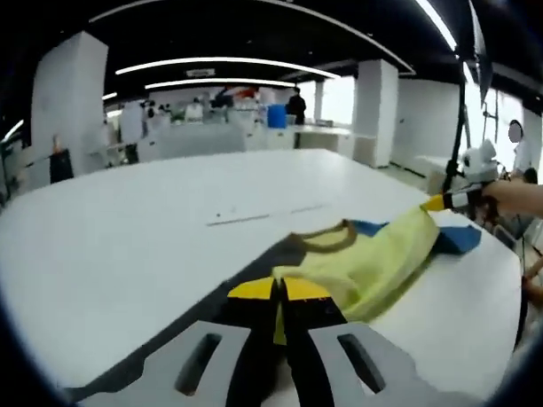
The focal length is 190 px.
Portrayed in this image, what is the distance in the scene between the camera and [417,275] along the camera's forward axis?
22.1 cm

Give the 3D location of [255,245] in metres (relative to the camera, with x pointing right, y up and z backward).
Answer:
(-0.027, -0.071, -0.315)

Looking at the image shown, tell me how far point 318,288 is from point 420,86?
499.0cm

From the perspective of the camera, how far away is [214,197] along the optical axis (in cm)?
46.8

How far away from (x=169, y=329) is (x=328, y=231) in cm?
30.4

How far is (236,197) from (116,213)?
343mm

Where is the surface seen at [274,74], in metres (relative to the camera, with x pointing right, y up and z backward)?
(0.071, 4.211, -5.097)

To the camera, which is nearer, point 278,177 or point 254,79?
point 278,177

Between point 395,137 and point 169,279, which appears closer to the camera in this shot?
point 169,279

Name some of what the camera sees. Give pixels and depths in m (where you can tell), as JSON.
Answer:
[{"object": "pale yellow garment", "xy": [367, 261]}, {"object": "template", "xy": [460, 238]}, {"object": "wide white worktop", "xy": [145, 246], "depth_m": 0.284}]

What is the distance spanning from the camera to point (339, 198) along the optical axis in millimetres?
482

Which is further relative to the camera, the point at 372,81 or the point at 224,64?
the point at 224,64

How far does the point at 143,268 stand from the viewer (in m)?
0.239

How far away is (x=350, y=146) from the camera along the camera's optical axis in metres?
2.842

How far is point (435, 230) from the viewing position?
9.46 inches

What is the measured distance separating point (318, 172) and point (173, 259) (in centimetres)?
56.3

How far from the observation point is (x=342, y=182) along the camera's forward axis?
23.31 inches

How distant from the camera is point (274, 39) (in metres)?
2.922
